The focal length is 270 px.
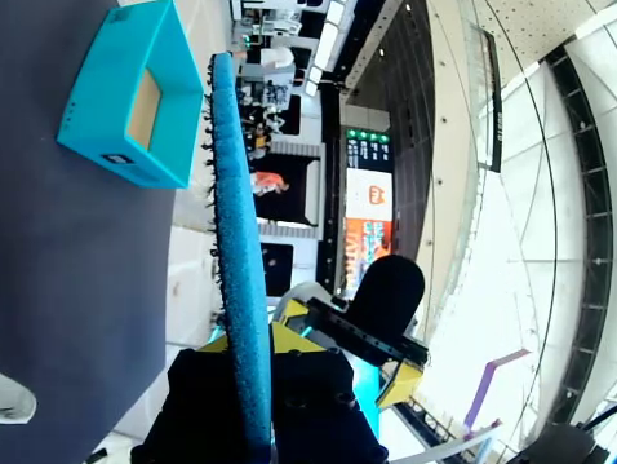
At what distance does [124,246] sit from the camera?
0.556 metres

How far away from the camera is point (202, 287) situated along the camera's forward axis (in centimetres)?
466.4

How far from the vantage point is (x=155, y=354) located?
76.7 centimetres

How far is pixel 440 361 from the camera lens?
462.7 cm

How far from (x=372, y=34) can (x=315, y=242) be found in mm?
6620

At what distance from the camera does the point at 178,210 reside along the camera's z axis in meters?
3.389

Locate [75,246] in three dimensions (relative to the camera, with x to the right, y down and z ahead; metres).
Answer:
(-0.409, 0.032, 0.355)

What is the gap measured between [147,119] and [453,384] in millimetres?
5687

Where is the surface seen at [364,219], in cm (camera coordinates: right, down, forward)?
(154.3, -34.0, 738.0)

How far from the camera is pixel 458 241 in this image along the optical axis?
5.029 meters

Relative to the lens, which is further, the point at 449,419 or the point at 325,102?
the point at 325,102

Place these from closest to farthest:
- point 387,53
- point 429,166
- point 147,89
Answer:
point 147,89 < point 429,166 < point 387,53

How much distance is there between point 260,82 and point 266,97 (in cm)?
49.0

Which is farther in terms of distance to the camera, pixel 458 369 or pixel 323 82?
pixel 323 82

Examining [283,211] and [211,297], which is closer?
[211,297]

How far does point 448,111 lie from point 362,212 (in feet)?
11.593

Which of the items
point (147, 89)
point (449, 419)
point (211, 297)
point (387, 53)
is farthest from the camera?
point (387, 53)

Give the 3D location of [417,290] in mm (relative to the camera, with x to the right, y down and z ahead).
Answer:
(108, 57, 249)

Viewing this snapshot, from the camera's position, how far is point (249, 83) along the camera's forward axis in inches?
256.88

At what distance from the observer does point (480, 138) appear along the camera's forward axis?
15.389 ft

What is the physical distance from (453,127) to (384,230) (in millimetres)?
3337

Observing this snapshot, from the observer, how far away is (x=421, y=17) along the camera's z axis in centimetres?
511.4

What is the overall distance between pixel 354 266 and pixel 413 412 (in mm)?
4152
